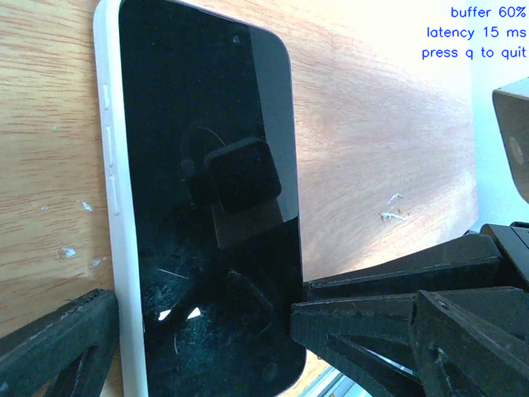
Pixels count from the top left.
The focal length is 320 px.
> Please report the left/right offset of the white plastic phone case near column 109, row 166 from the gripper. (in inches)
left by 2 inches
